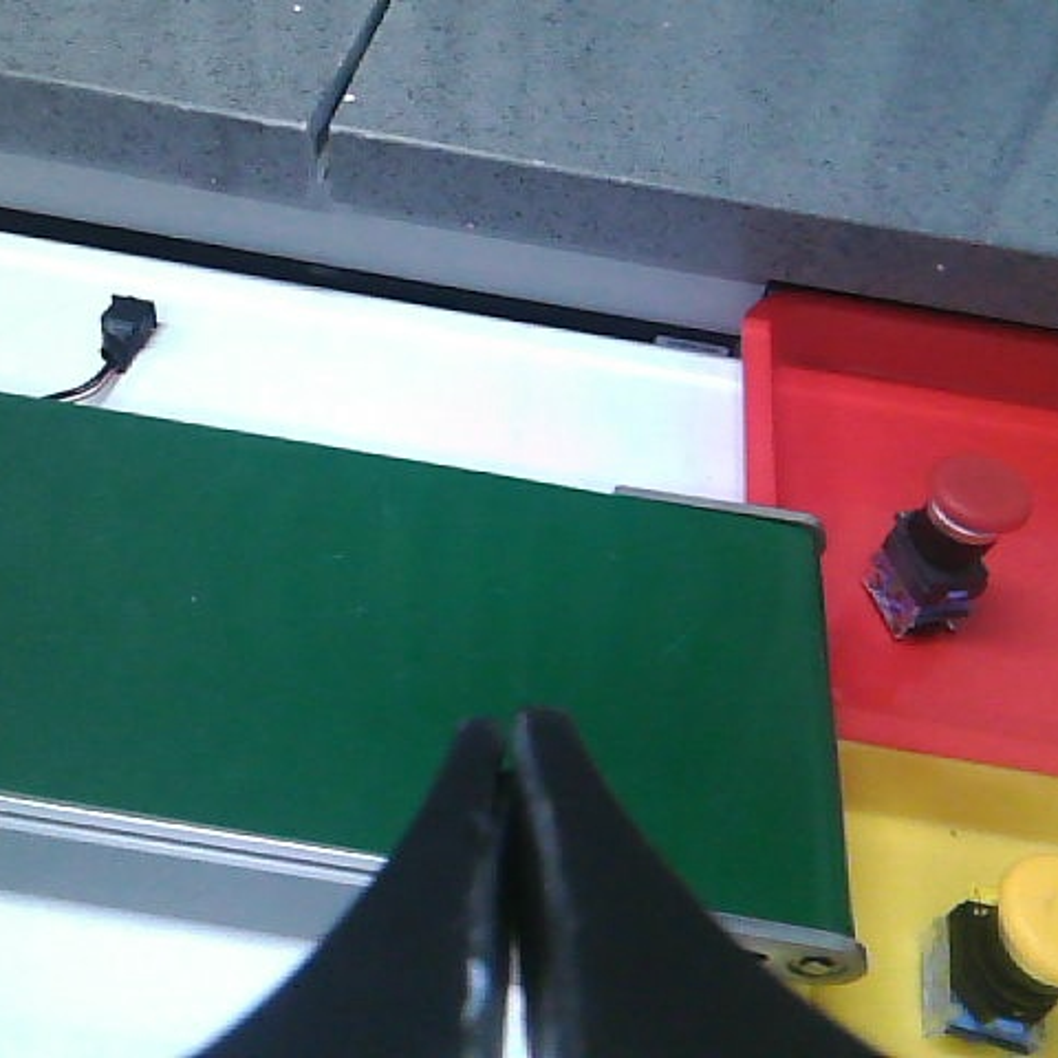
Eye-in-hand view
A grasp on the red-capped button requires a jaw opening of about three centimetres.
